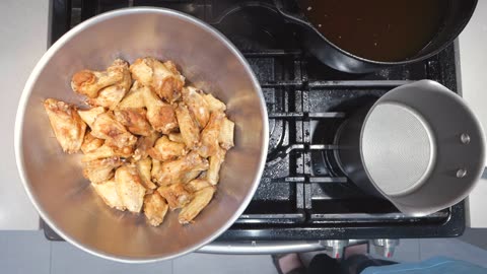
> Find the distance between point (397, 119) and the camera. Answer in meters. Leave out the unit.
1.092
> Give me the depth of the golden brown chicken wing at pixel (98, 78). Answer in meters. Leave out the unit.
0.985
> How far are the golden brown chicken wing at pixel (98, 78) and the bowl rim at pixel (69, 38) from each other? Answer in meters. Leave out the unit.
0.079
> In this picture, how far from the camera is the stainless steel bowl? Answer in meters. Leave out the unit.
1.014
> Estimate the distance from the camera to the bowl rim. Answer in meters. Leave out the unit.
0.937
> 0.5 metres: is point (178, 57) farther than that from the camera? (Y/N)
Y.
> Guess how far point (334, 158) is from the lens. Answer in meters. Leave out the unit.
1.088
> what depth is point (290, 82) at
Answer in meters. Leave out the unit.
1.071
